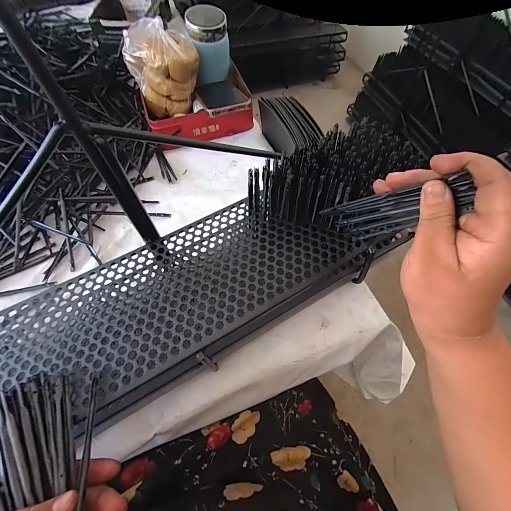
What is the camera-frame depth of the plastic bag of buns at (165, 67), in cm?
54.6
